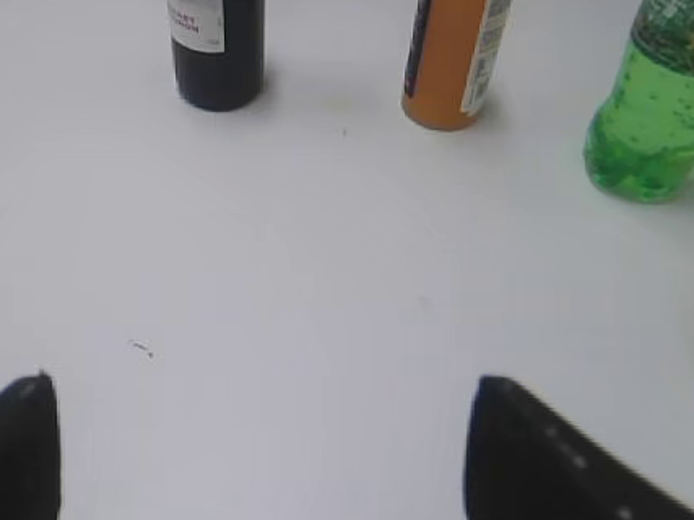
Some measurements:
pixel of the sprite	675,52
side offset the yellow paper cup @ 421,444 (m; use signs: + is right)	not visible
